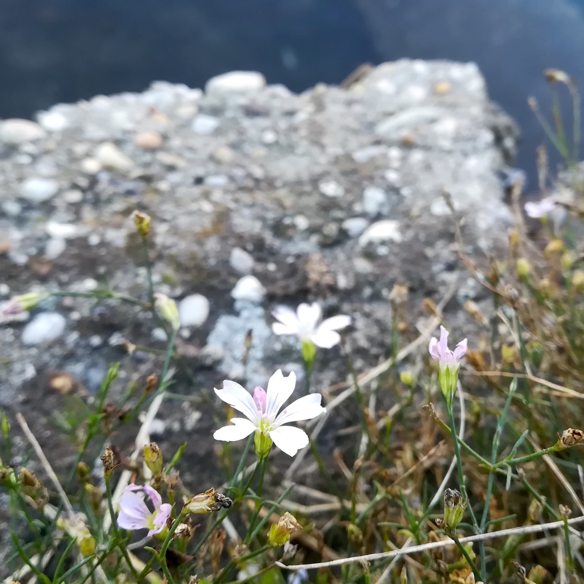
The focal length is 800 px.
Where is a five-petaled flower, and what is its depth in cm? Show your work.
Location: (269, 414)
Edges: (217, 395), (324, 411)
Span in the image = √((324 - 217)² + (411 - 395)²) = 108 px
Actual span ≈ 1.4 cm
Distance = focal length × actual span / span in the image = 800 × 1.4 / 108 = 10.4 cm
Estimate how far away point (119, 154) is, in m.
0.209
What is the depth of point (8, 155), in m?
0.207
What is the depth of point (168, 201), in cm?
19.8
